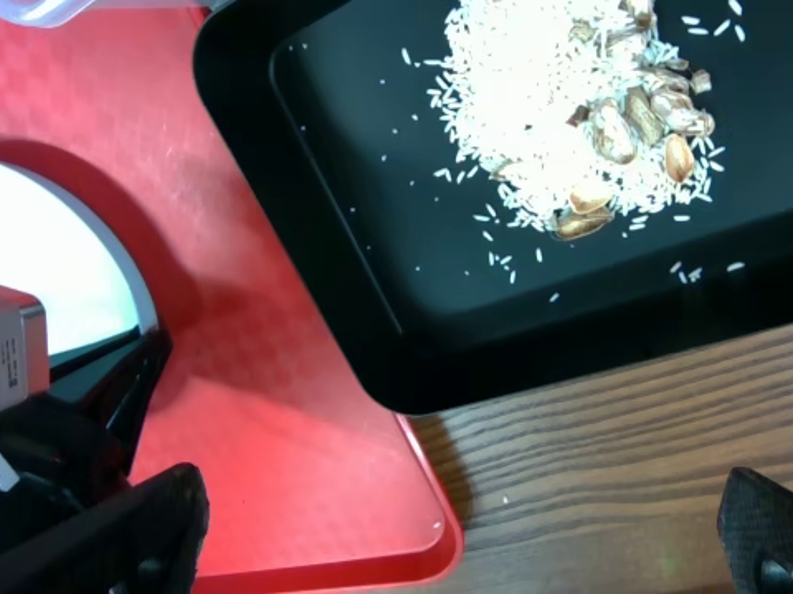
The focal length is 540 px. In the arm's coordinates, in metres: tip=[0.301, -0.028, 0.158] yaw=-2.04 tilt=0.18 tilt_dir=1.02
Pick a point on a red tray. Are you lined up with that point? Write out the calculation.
Red tray: at (68, 101)
Where the gripper would land: (529, 229)
Gap right in the image: about -0.232 m
Gap up in the image: about 0.051 m
Image right, in the arm's axes = (cos(yaw), sin(yaw)) = (cos(-2.04), sin(-2.04)) = (-0.452, -0.892)
Image up, in the arm's axes = (-sin(yaw), cos(yaw)) = (0.892, -0.452)
Move = gap right * image right + gap up * image up = -0.232 * (-0.452, -0.892) + 0.051 * (0.892, -0.452) = (0.150, 0.184) m
Goal = tip + move = (0.301, -0.028) + (0.150, 0.184) = (0.451, 0.156) m
Distance to move = sqrt(0.150^2 + 0.184^2) = 0.237 m
Lined up (within 0.02 m)? 0.237 >= 0.02, so no
